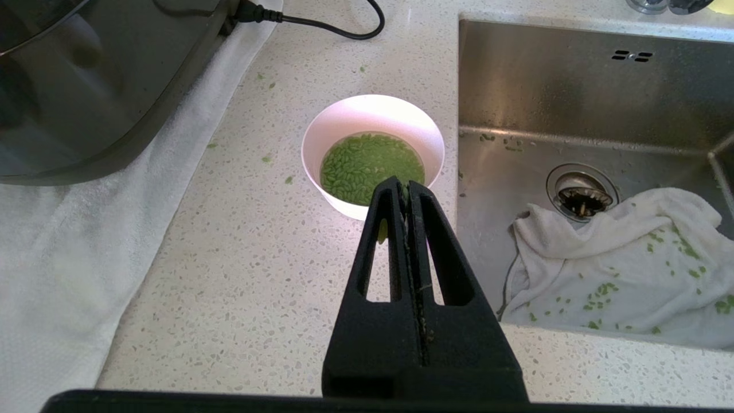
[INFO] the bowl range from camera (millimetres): 361
